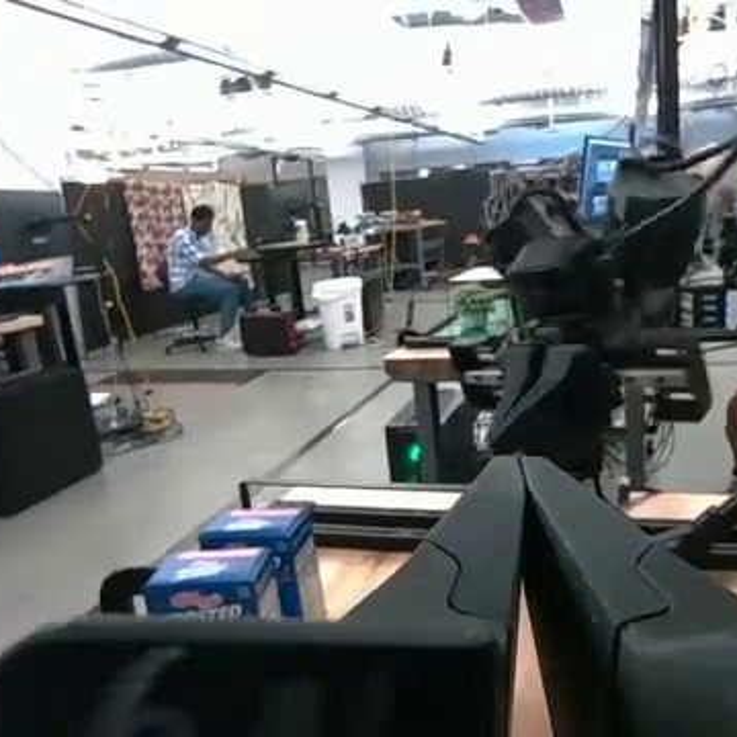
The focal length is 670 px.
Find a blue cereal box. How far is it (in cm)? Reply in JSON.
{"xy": [211, 584], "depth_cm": 42.5}
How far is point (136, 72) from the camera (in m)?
4.93
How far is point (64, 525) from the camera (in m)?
2.79
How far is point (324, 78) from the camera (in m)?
5.08
